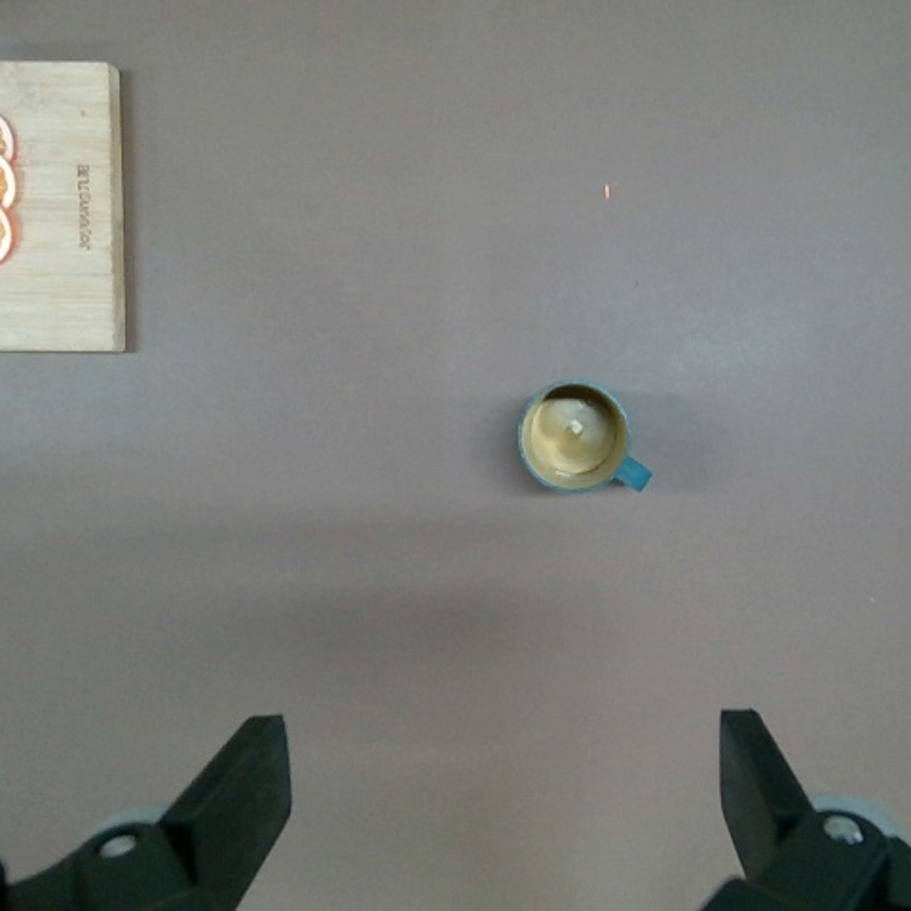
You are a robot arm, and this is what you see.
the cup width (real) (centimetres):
8.8
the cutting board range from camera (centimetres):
60.8
